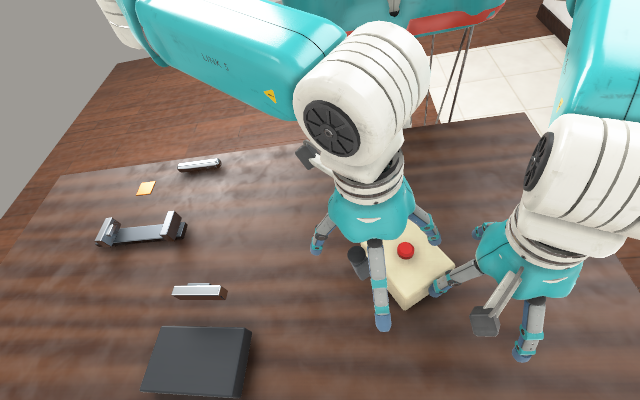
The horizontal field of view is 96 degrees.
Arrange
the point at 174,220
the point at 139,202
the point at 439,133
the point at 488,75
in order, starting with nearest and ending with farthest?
the point at 174,220
the point at 439,133
the point at 139,202
the point at 488,75

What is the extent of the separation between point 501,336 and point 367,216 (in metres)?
0.263

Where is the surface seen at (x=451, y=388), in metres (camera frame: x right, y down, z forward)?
(0.154, 0.220, 0.339)

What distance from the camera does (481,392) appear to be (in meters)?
0.332

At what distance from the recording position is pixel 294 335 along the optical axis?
405 mm

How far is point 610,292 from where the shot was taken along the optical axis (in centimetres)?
36.6

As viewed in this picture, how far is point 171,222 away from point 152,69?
3128mm

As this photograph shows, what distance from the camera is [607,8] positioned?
0.205 meters

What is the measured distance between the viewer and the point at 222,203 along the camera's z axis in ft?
1.868

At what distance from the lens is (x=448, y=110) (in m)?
1.828

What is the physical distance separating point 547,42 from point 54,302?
2869 millimetres

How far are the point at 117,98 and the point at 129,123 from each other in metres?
0.522

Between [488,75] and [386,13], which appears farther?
[488,75]

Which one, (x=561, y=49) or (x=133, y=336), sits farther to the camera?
(x=561, y=49)

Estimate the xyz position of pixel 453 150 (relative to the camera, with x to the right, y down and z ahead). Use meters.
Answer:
(0.249, -0.092, 0.541)

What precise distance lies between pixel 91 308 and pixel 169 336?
19.3 cm

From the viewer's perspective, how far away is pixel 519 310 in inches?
14.66

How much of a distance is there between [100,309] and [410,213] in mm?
525

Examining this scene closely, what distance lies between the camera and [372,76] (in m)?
0.156

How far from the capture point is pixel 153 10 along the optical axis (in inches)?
8.59

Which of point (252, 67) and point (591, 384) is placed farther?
point (591, 384)

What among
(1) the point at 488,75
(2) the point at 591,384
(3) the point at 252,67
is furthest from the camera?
(1) the point at 488,75

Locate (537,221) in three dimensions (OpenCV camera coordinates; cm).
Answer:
(15.8, 1.6, 21.0)
